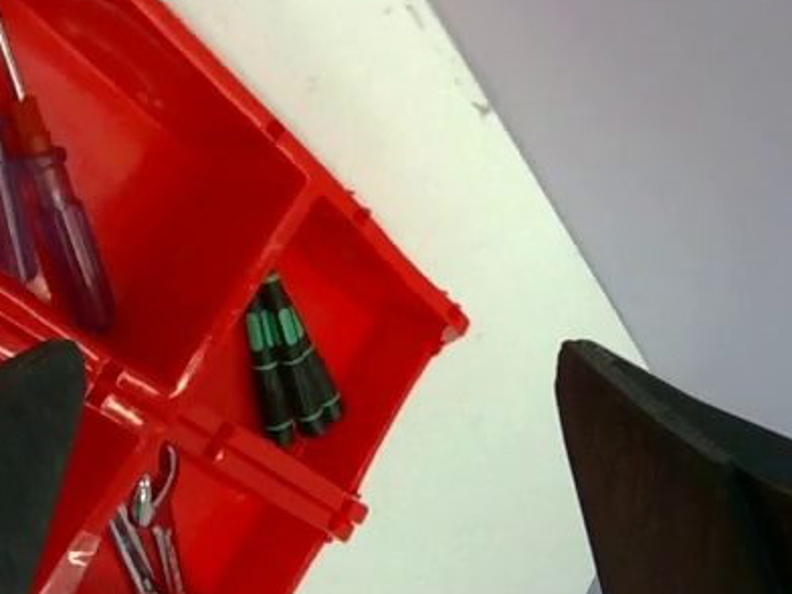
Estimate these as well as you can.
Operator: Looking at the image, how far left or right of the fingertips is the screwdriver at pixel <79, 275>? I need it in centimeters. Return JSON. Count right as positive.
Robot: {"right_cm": -10.4}
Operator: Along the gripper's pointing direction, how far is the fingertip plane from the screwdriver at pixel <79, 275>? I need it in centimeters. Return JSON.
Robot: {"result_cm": 12.3}
